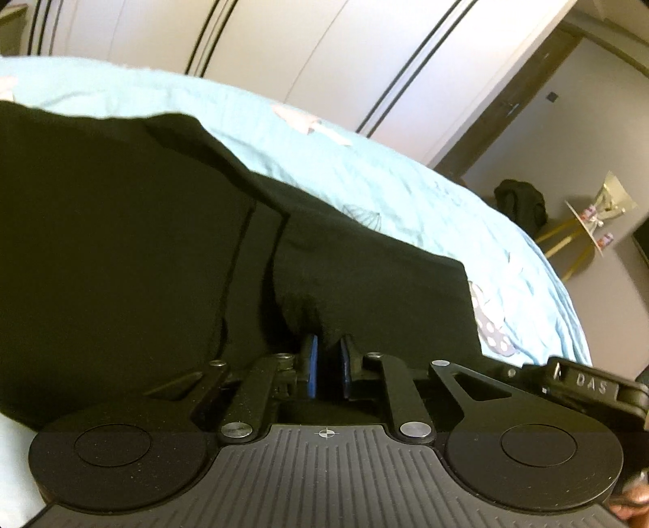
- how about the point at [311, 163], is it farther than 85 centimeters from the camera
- Nope.
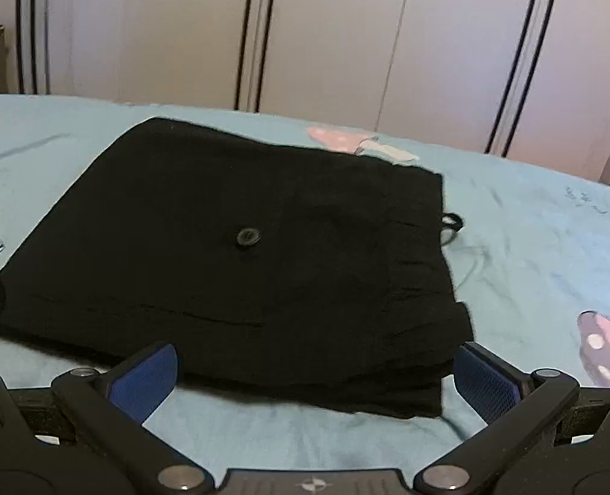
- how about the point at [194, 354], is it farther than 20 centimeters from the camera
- Yep.
